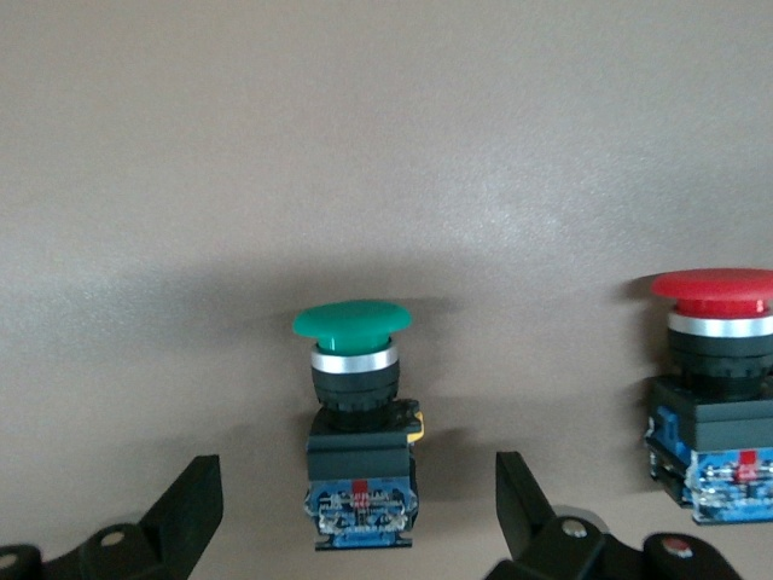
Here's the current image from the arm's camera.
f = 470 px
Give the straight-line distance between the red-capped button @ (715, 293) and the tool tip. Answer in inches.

5.0

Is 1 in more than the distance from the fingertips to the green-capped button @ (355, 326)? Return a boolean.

False

